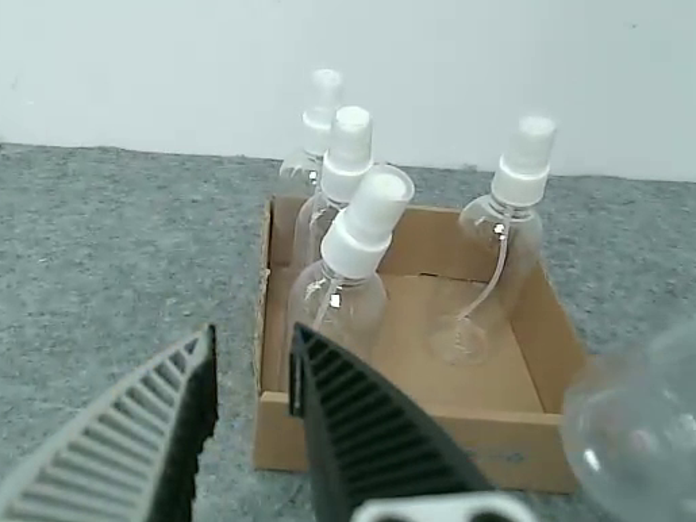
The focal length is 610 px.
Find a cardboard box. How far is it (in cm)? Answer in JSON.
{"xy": [469, 394], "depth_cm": 31.6}
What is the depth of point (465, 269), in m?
0.384
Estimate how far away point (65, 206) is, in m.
0.413
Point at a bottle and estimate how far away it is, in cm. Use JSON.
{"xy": [500, 222], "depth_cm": 29.0}
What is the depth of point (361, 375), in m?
0.109
